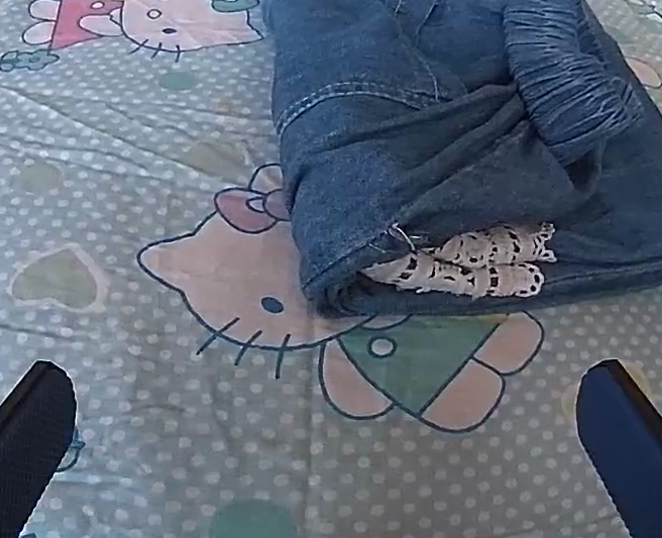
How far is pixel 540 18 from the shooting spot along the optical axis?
0.236 metres

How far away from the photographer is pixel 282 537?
15.9 cm

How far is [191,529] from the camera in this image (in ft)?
0.511

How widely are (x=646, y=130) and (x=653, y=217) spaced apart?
0.187 feet

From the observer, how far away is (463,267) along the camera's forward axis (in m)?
0.200

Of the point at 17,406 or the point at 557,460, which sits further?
the point at 557,460

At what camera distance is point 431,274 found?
195mm

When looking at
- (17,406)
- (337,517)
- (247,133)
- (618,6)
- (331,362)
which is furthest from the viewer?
(618,6)

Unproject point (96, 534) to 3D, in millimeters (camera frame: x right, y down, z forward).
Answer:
(-63, 74, 150)

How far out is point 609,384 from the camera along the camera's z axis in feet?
0.339

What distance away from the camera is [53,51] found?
0.262 m

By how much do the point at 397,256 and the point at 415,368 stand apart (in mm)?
38

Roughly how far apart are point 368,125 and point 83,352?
0.364 feet

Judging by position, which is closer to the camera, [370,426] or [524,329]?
[370,426]

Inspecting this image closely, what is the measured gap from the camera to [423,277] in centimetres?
19.5

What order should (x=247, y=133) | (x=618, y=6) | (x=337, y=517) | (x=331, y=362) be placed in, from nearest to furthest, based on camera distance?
(x=337, y=517) → (x=331, y=362) → (x=247, y=133) → (x=618, y=6)

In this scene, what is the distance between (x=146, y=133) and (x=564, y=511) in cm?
20.5

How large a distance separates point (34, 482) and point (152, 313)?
0.099m

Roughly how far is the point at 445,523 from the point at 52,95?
0.226m

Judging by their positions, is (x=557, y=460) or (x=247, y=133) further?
(x=247, y=133)

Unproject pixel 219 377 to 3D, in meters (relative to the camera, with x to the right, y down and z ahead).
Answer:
(-0.033, 0.033, 0.182)

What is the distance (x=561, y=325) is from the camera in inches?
8.40

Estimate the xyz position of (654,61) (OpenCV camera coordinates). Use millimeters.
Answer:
(206, -127, 340)
